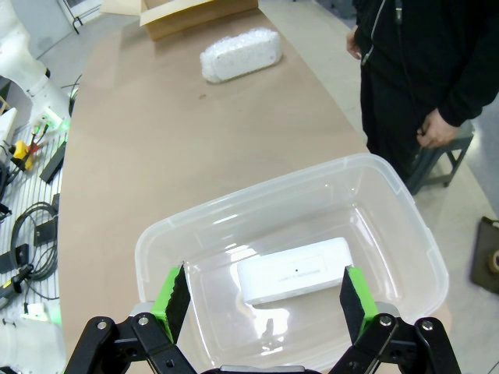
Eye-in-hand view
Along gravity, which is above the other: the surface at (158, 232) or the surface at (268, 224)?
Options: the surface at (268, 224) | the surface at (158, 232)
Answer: the surface at (158, 232)
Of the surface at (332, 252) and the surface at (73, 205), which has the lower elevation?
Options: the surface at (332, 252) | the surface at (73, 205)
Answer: the surface at (73, 205)
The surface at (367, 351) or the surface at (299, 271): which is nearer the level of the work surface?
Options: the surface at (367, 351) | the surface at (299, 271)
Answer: the surface at (299, 271)
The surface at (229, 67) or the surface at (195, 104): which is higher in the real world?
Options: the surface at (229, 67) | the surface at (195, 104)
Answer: the surface at (229, 67)
